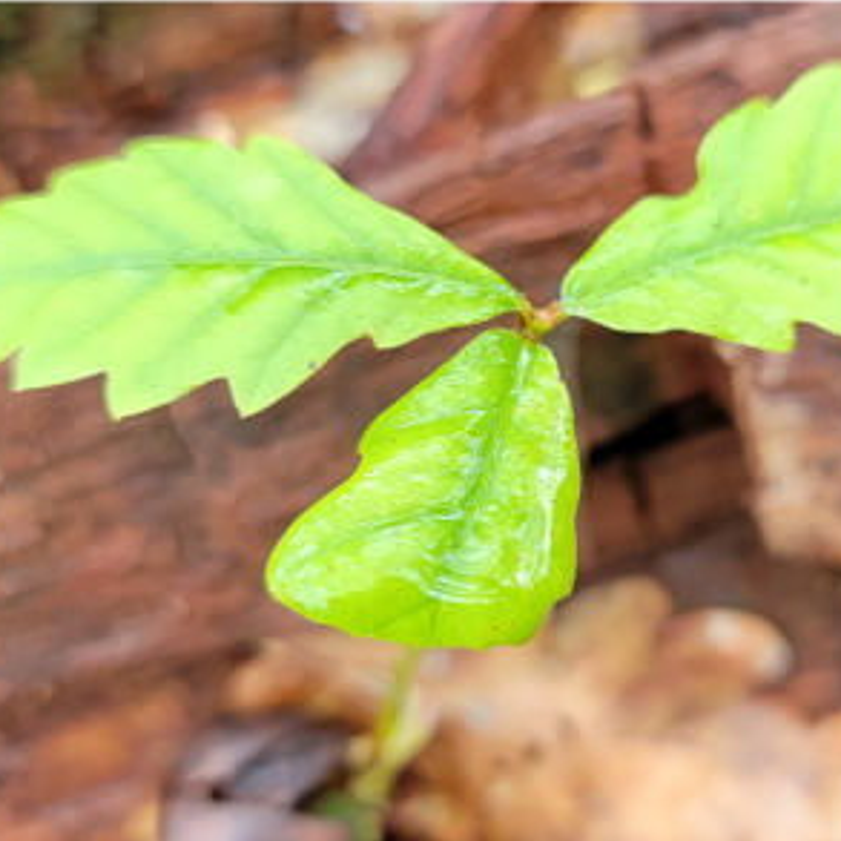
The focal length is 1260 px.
Input: Q: distance between the thin green stem at (383,756) and the young sapling at (388,279), in millimeters? A rough figure will do.
Output: Approx. 78 millimetres
Input: Which one is less deep in the scene, the young sapling or the thin green stem?
Output: The young sapling
